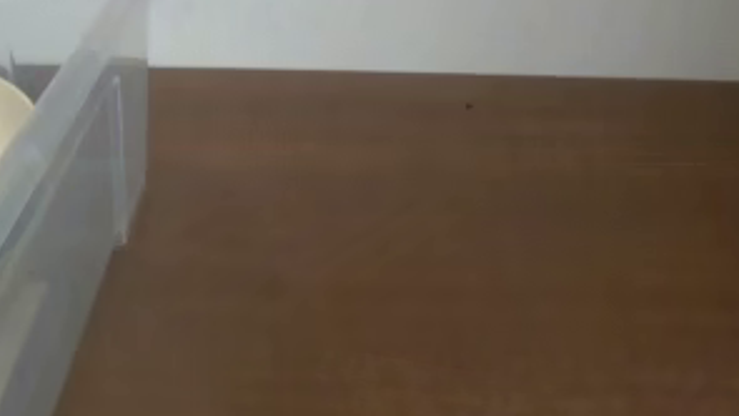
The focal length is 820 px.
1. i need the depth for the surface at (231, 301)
38.4 cm.
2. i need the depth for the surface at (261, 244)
42.5 cm.
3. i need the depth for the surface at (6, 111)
37.0 cm.
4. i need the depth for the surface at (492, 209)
46.8 cm.
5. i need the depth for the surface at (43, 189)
22.8 cm.
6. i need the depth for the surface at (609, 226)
46.1 cm.
